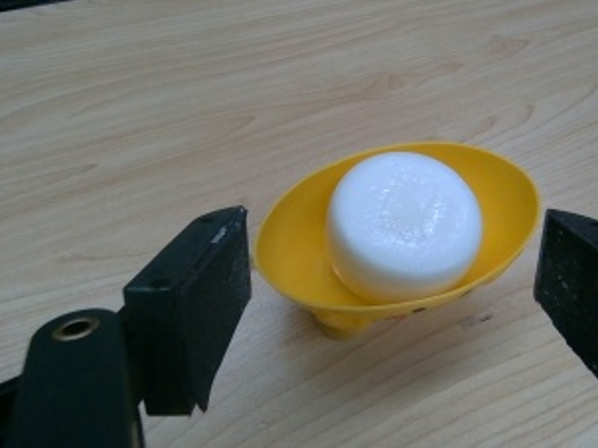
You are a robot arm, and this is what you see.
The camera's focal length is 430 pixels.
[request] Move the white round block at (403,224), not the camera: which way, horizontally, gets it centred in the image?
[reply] left
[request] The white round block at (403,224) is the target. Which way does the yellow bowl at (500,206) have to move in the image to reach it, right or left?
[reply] left
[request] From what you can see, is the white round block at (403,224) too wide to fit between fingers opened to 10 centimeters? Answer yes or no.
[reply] no
